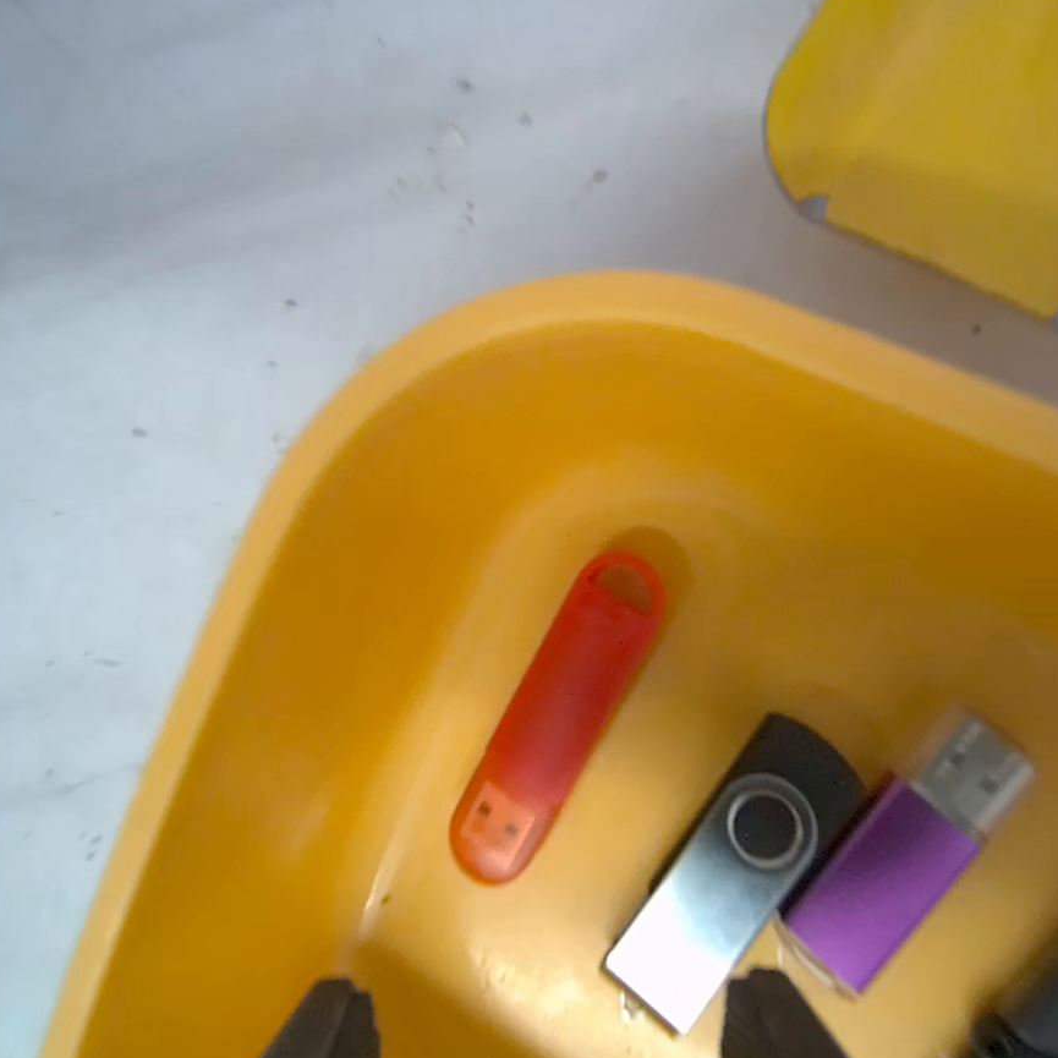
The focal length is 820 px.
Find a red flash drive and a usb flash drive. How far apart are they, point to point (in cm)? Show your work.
Red flash drive: pixel (607, 624), depth ≈ 14.9 cm
Usb flash drive: pixel (933, 818), depth ≈ 13.2 cm
Offset in the image plane ≈ 5.8 cm
Depth offset = 14.9 - 13.2 = 1.7 cm
Distance = √(offset in the image plane² + depth offset²) = √(5.8² + 1.7²) = 6.0 cm
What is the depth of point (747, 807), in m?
0.139
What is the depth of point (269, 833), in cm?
14.3
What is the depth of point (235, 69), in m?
0.186
